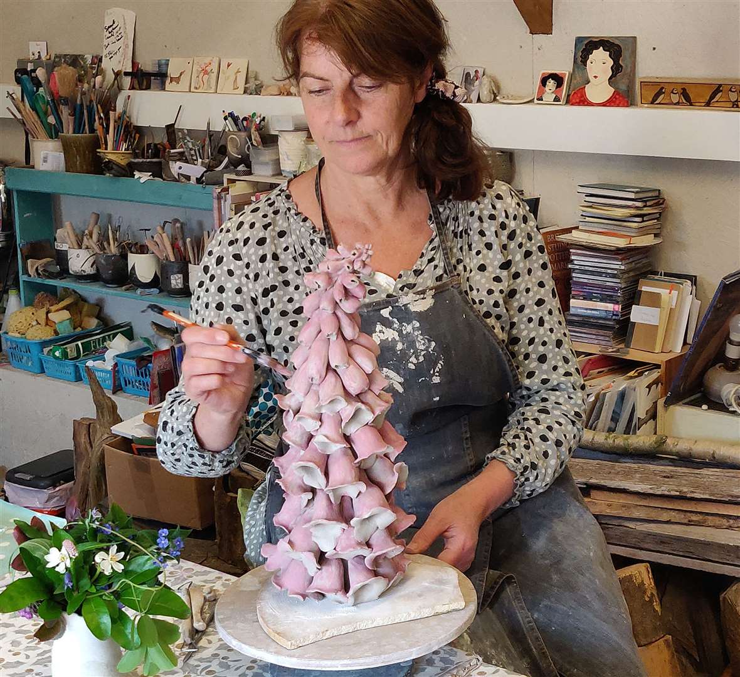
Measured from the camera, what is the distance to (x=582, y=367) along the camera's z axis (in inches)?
102

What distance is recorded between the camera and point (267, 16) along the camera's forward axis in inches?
128

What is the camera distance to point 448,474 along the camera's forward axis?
155 cm

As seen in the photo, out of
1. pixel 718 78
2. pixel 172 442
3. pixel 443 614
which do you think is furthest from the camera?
pixel 718 78

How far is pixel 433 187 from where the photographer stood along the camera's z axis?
5.41ft

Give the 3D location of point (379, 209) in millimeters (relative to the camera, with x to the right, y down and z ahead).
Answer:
(17, -220, 1617)

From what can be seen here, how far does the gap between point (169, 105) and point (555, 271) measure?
162 cm

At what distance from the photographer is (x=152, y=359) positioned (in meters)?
3.42

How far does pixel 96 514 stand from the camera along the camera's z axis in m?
1.11

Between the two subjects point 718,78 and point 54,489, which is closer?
point 718,78

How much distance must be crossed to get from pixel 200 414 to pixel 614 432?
1489 mm

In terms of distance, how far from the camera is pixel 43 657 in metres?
1.20

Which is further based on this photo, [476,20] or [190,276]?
[190,276]

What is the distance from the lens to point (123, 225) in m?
3.84

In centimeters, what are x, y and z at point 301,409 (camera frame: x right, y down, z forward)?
(-8, 8, 104)

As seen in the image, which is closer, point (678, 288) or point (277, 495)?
point (277, 495)

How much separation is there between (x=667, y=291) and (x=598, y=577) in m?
1.20

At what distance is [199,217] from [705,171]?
186cm

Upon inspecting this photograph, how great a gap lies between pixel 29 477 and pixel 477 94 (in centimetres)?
189

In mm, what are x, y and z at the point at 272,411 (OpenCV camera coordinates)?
(-165, 124, 1604)

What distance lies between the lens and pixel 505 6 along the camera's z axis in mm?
2762

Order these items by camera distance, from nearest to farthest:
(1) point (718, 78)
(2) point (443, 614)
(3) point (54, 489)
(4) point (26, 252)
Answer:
(2) point (443, 614), (1) point (718, 78), (3) point (54, 489), (4) point (26, 252)

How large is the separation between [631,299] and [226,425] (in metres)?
1.58
